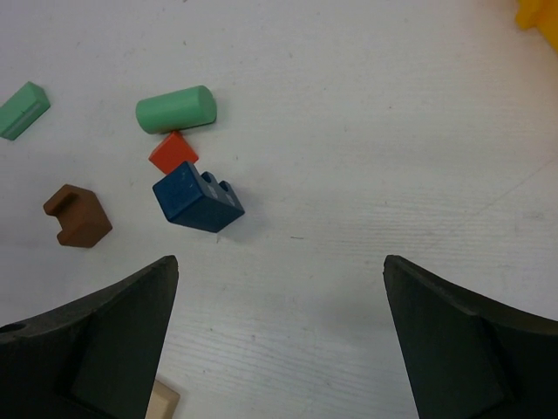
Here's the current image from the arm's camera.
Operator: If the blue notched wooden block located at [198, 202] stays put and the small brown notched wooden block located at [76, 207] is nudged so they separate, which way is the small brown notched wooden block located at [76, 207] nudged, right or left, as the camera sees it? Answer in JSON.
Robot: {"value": "left"}
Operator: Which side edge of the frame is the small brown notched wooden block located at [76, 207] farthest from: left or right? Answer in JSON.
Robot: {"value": "right"}
